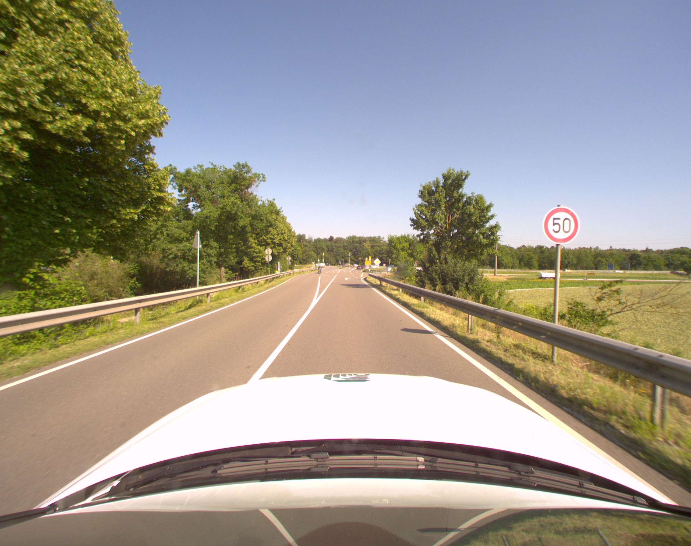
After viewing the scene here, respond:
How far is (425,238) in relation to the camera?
17789 millimetres

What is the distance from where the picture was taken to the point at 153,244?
56.4 ft

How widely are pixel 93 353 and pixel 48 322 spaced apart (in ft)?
2.90

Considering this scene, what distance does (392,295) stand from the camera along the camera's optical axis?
48.5ft

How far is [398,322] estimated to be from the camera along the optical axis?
781 cm

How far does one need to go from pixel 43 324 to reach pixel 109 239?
625 cm

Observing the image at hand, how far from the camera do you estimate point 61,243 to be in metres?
7.54

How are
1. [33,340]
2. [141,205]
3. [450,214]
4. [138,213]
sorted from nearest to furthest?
[33,340], [138,213], [141,205], [450,214]

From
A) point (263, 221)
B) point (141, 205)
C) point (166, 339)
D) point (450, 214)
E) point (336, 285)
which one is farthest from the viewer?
point (336, 285)

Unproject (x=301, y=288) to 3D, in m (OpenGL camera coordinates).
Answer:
(-3.17, -1.07, -20.63)

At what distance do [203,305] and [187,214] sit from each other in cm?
1124

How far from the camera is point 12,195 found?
20.8 feet

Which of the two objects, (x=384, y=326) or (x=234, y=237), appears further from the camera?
(x=234, y=237)

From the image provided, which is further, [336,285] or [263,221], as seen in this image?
[336,285]

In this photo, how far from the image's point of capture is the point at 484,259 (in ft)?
56.0

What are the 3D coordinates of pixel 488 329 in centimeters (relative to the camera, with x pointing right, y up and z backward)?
(420, -163, -837)

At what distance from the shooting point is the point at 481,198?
1614cm

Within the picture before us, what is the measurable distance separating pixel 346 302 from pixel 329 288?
8243 millimetres

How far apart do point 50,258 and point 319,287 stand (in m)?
14.8

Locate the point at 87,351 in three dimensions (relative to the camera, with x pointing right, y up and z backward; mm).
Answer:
(-4792, -1434, -5277)

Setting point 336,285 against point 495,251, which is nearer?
point 495,251

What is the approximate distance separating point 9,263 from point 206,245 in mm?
12853

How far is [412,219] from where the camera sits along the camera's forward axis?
717 inches
